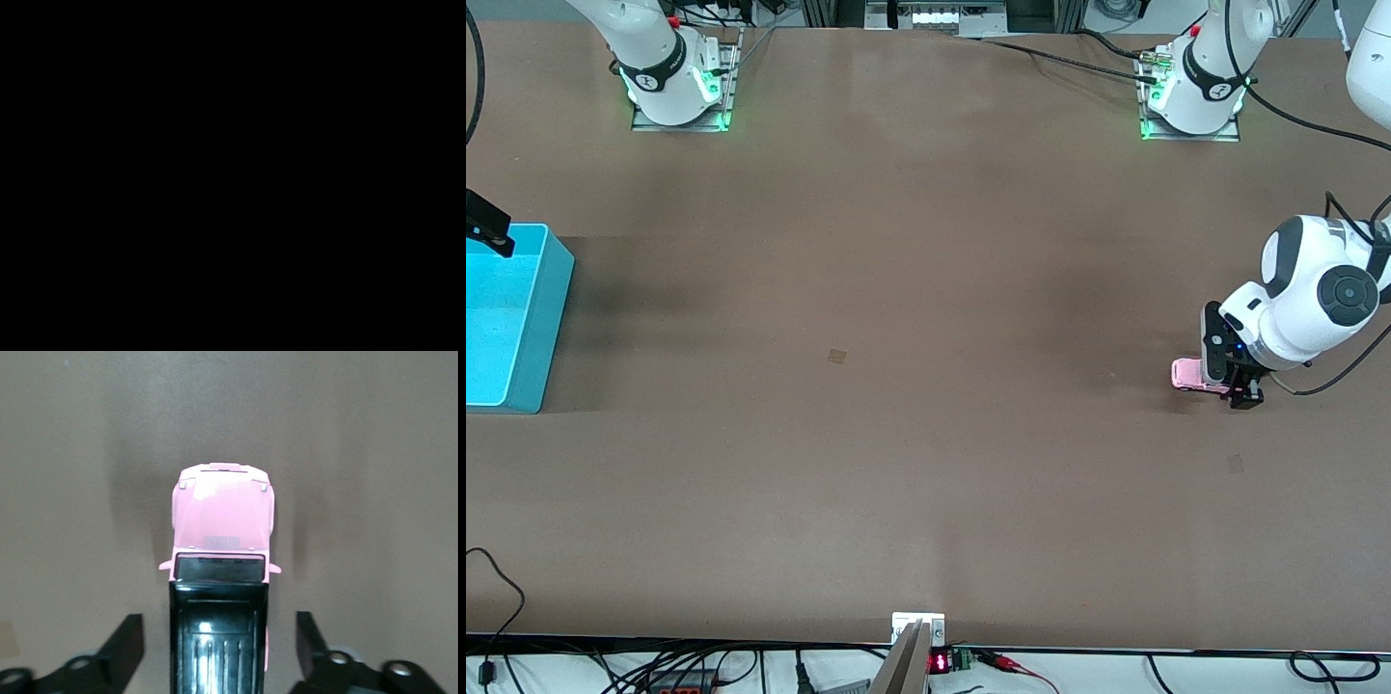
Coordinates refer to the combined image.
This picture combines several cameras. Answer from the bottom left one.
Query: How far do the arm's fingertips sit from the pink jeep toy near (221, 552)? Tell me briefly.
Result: From the end effector fingertips to the pink jeep toy near (221, 552) it is 48 mm.
